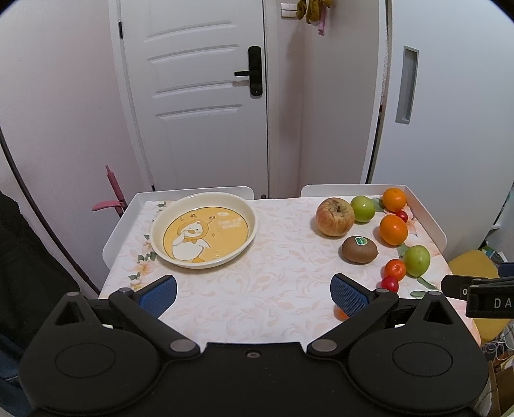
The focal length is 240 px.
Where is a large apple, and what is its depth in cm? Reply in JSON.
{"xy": [335, 216], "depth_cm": 39.4}
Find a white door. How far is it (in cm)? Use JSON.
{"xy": [199, 96], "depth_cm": 113.0}
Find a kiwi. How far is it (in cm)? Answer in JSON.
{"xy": [358, 250], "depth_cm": 36.0}
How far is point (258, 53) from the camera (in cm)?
97.5
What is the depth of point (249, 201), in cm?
51.9
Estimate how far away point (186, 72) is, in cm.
103.9
